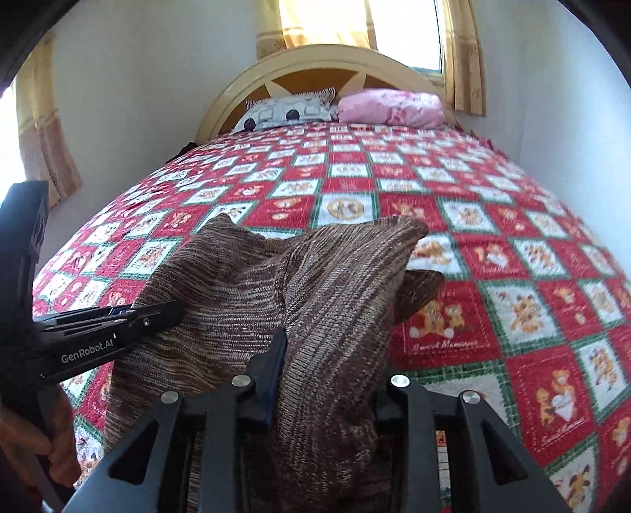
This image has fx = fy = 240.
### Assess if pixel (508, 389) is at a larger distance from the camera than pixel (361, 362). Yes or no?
yes

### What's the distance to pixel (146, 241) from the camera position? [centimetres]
33.6 cm

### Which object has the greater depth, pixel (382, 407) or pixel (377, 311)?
pixel (377, 311)

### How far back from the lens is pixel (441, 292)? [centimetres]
20.4 cm

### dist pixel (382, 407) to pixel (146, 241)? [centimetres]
42.3 cm

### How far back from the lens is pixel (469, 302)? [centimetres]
19.1 cm

